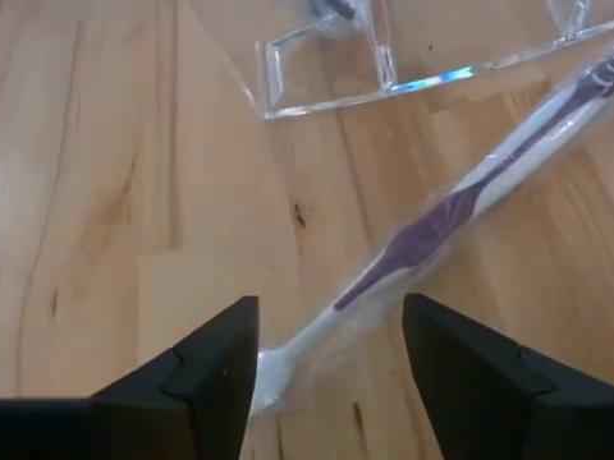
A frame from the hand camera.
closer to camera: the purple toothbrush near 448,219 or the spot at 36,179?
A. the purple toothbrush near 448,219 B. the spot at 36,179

A.

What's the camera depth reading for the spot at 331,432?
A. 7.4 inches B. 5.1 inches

B.

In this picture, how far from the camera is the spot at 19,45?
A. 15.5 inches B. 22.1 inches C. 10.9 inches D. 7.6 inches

C.

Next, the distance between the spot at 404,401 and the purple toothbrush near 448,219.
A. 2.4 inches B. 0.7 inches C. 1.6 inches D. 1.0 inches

A.

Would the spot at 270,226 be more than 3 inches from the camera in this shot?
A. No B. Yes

B.

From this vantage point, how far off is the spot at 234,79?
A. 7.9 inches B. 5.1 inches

A.

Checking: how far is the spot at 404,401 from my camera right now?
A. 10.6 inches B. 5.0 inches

B.

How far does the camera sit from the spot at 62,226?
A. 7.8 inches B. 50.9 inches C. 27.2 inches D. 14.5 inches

A.

